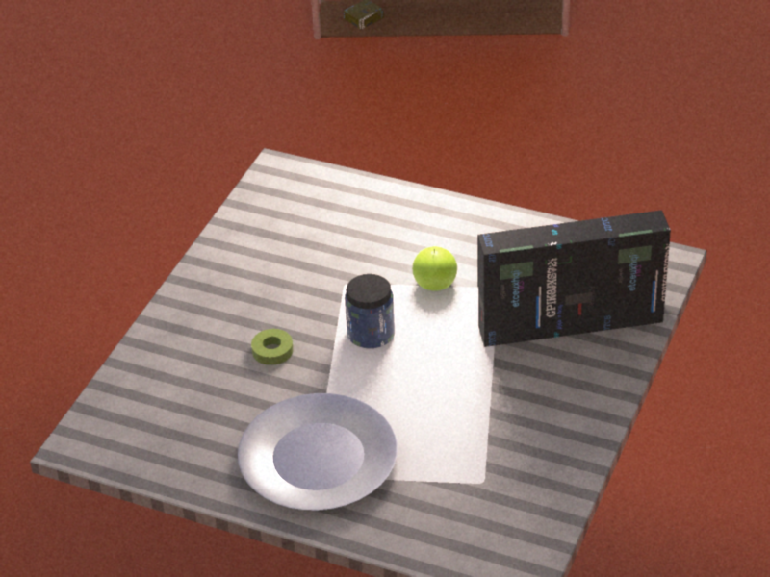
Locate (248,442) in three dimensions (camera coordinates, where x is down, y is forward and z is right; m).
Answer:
(0.248, 3.047, -0.219)

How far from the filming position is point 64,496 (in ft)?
12.985

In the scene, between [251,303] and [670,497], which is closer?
[251,303]

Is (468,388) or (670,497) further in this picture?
(670,497)

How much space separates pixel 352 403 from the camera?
3.103 m

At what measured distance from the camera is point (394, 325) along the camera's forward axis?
322.2cm

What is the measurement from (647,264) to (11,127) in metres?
2.303

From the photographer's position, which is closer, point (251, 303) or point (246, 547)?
point (251, 303)

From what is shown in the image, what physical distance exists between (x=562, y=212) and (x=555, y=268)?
4.867ft

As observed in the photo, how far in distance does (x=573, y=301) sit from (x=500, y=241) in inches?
7.02

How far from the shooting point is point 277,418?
3089mm

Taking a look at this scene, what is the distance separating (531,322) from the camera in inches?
125.70

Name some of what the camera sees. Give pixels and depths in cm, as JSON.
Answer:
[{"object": "plate", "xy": [318, 451], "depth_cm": 304.3}, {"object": "box", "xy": [572, 278], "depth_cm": 314.1}]

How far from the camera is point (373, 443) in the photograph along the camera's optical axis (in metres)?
3.043

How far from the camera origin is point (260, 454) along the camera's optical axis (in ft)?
9.956

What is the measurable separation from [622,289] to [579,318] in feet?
0.290

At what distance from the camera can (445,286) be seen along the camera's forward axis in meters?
3.296

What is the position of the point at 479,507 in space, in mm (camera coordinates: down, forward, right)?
(340, 2947, 147)
